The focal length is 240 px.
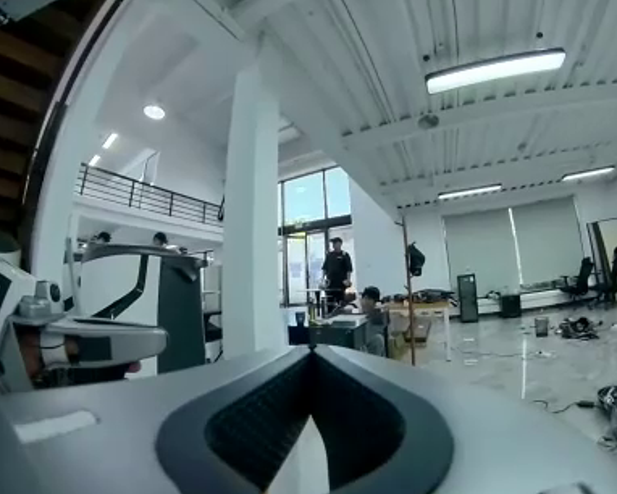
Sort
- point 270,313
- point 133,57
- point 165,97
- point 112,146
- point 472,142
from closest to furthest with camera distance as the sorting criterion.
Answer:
1. point 270,313
2. point 472,142
3. point 133,57
4. point 165,97
5. point 112,146

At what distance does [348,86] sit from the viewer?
6.588ft

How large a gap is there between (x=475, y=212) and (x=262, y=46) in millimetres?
5030

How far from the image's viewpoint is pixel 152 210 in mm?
6309

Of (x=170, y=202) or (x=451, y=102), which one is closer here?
(x=451, y=102)

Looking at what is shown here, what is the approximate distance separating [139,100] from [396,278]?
7449 mm

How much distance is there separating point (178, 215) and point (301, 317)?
680.5cm

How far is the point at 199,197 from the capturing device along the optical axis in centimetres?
747.2

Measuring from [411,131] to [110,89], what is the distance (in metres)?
6.144

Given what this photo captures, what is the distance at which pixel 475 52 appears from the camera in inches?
55.18

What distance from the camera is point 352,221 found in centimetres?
638.1

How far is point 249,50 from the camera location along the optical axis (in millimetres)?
1343

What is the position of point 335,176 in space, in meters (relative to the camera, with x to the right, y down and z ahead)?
(0.775, -2.040, 6.860)

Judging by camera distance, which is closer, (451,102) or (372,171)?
(451,102)

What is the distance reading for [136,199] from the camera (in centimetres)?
603.0

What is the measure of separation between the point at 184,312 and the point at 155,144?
669.2 cm

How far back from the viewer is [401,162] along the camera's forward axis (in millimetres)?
3516

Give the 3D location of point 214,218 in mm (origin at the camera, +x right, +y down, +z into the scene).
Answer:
(-3253, -945, 8053)

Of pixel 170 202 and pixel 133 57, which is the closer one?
pixel 133 57

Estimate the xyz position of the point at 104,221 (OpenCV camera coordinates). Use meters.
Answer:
(-5.087, -0.540, 5.046)

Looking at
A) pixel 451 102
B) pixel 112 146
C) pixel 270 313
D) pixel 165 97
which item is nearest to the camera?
pixel 270 313

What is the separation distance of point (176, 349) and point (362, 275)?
17.610 feet

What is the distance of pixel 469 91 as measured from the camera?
6.116ft
